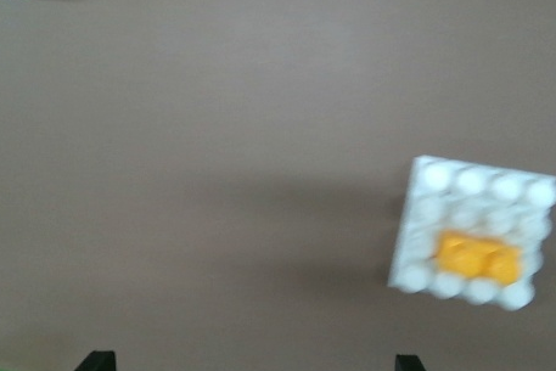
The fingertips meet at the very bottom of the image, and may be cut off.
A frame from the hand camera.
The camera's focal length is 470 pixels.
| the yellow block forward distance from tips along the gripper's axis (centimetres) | 24.6 |
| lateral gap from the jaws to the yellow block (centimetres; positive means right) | 16.6 |
